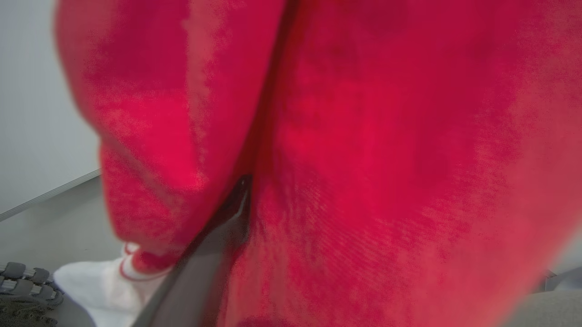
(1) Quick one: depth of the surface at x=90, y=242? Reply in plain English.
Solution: Somewhere near 19.0 inches.
